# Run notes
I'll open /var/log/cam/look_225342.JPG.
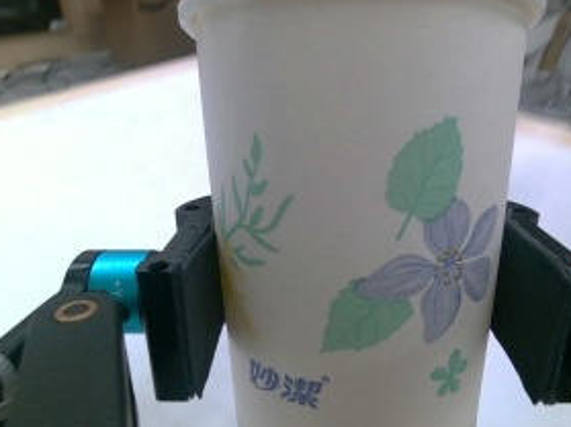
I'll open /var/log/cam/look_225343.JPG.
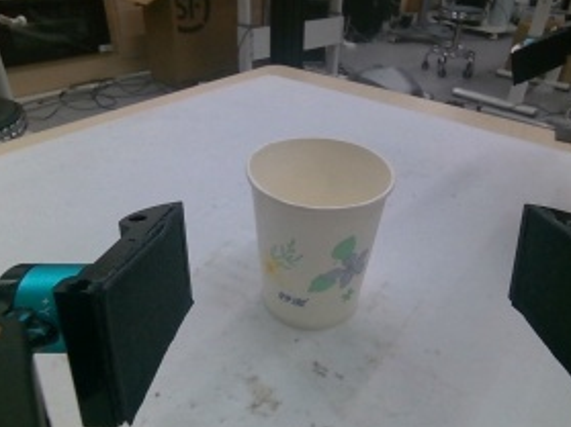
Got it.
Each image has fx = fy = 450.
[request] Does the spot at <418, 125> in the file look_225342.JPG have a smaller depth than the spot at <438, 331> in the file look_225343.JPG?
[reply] Yes
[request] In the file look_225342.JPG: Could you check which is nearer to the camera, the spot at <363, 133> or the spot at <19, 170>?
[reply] The spot at <363, 133>
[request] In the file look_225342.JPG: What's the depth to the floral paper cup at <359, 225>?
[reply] 2.5 inches
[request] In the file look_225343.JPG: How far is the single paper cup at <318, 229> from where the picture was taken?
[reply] 7.6 inches
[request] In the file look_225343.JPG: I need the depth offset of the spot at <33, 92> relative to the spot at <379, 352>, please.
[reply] 85.2 inches
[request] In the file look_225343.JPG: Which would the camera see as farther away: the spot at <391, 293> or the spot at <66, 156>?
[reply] The spot at <66, 156>
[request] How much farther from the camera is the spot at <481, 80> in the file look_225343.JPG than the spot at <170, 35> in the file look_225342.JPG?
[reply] 23.6 inches
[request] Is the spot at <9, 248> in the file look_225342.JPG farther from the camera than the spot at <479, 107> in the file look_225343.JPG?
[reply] No
